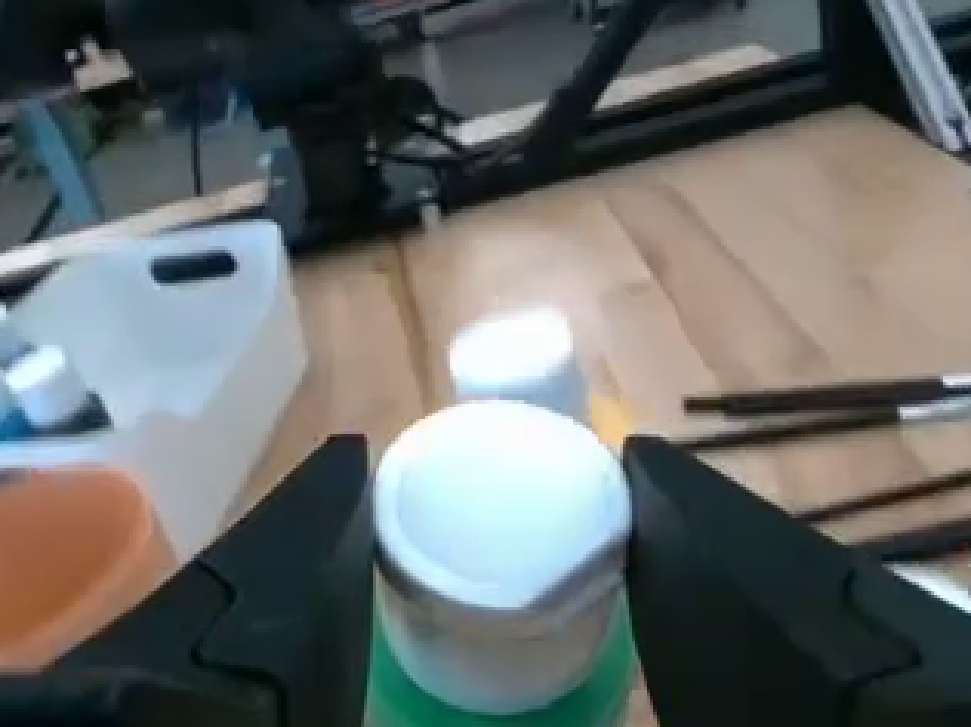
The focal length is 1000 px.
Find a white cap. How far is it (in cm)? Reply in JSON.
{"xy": [500, 482], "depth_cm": 10.2}
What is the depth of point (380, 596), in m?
0.10
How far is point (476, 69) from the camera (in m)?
3.90
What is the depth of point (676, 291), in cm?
53.4
